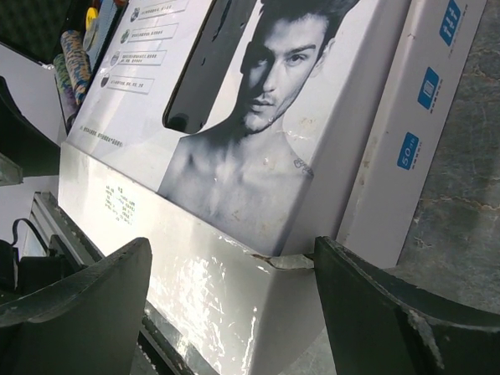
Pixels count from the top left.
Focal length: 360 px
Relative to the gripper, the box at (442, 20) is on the right.
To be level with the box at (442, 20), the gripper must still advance 3.1 in.
